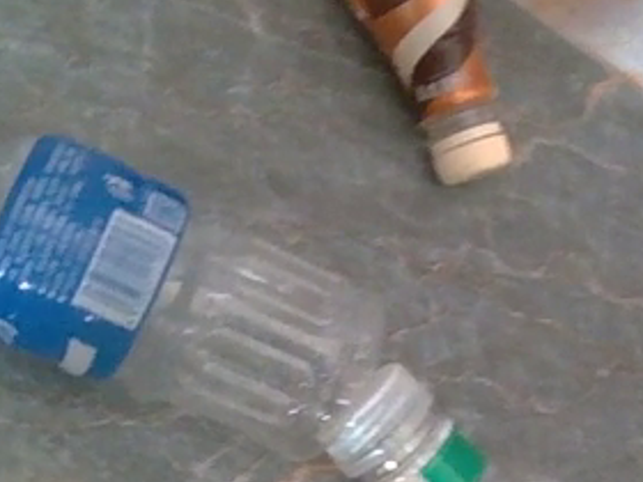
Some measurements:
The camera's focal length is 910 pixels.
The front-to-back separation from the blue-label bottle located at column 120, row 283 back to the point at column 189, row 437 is five centimetres.
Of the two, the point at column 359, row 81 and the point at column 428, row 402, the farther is the point at column 359, row 81.
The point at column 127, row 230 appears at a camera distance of twenty-six centimetres.
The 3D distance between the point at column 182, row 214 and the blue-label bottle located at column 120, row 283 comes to three centimetres.
